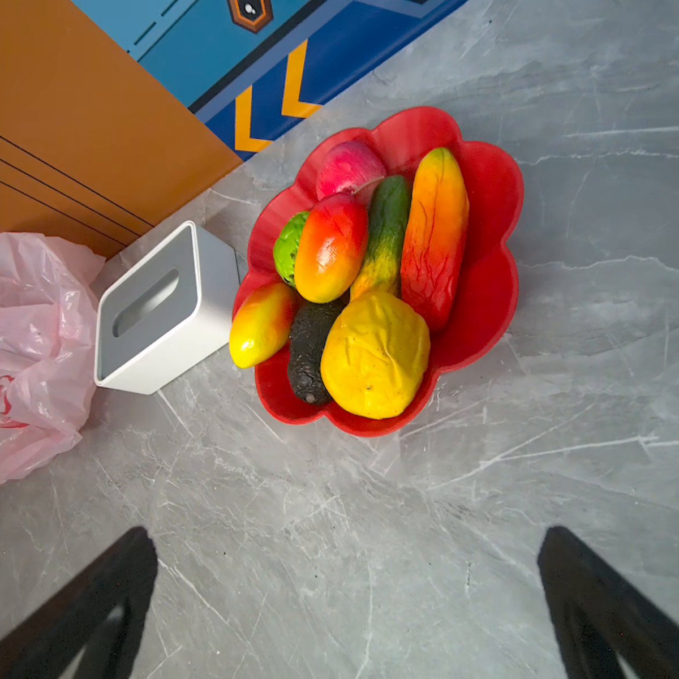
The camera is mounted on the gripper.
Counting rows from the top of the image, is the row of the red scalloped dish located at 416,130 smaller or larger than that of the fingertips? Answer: The row number is smaller for the red scalloped dish located at 416,130.
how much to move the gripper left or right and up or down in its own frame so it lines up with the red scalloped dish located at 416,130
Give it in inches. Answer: Shift 2.2 inches to the right and 3.2 inches up.
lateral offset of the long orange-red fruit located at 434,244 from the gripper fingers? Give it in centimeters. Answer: Just about 6.0 centimeters to the right.
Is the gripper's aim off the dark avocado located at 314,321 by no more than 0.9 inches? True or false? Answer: false
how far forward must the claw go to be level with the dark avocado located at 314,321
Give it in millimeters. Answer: Estimated 206 millimeters.
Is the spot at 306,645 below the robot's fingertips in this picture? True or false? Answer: True.
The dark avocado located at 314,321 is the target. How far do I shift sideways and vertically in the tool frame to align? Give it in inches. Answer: The sideways and vertical offset from the gripper's axis to the dark avocado located at 314,321 is 1.0 inches to the left and 1.6 inches down.
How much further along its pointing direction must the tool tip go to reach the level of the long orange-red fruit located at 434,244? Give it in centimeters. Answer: 19.9 centimeters along the approach axis.
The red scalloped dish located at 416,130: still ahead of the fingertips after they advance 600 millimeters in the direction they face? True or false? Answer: false
